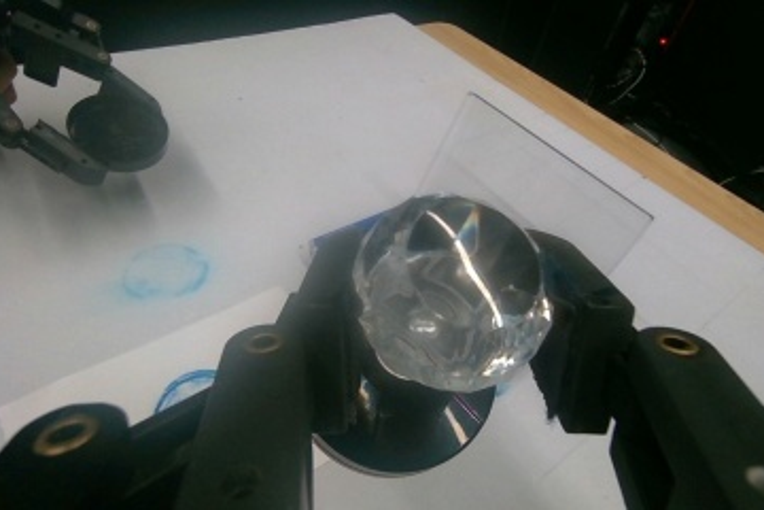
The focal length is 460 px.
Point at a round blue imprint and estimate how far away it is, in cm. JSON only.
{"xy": [166, 273], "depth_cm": 28.0}
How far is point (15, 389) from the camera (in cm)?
22.1
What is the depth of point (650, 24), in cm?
168.2
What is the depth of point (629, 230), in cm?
24.3
